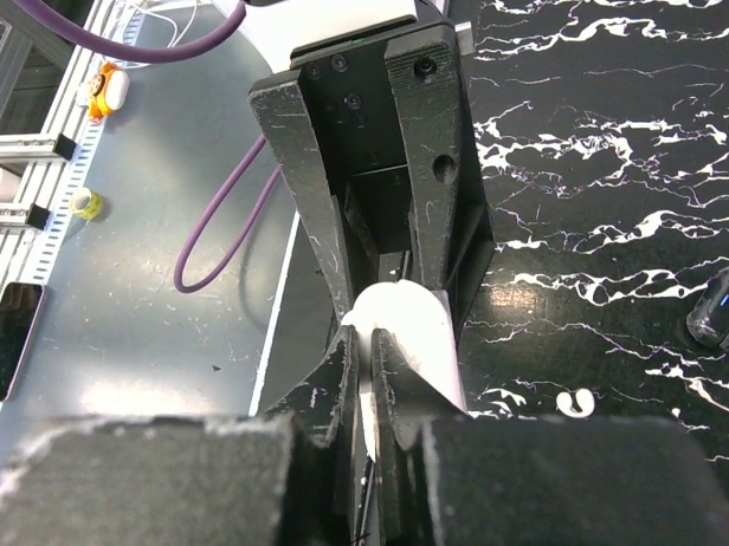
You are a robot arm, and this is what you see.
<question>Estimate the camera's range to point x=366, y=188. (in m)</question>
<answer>0.200 meters or so.</answer>
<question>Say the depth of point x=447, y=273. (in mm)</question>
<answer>168 millimeters.</answer>
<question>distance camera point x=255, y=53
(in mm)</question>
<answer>Somewhere near 610 millimeters.</answer>
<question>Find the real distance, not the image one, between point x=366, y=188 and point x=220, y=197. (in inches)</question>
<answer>Around 8.8 inches, point to point.</answer>
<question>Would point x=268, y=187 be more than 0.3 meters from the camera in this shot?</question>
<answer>Yep.</answer>
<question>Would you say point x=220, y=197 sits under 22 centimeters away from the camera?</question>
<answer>Nope.</answer>
